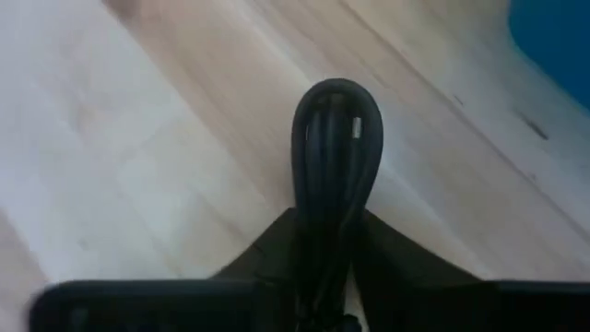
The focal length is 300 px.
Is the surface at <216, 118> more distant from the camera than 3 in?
Yes
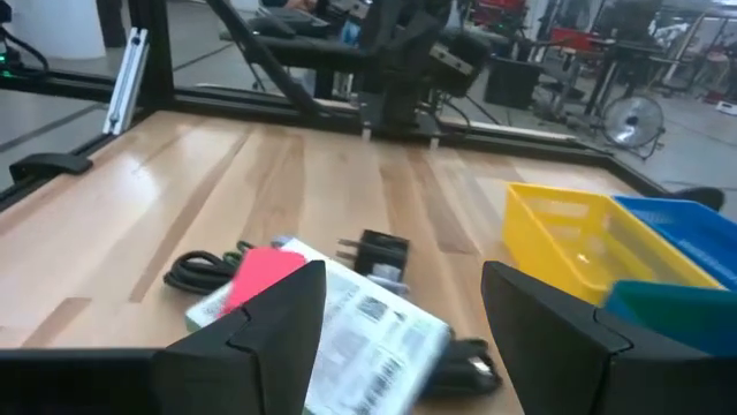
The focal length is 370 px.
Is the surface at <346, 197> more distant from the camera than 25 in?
No
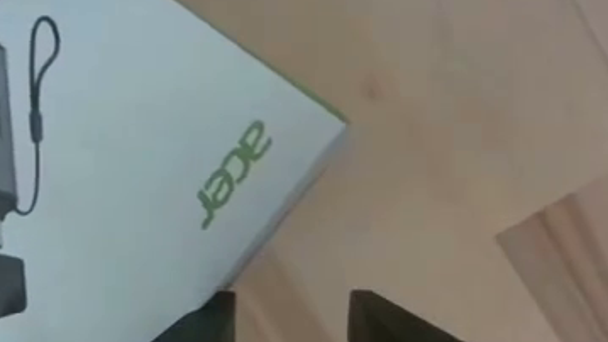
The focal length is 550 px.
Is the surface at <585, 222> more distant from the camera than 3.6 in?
Yes
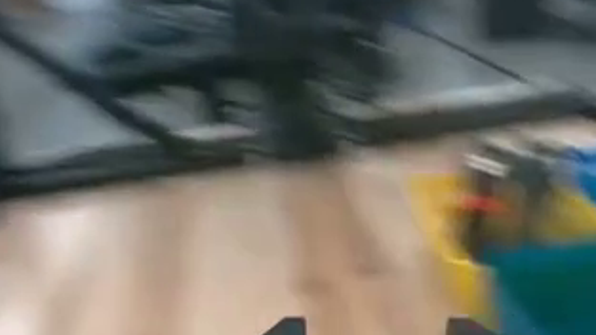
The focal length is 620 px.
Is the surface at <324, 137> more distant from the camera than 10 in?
Yes
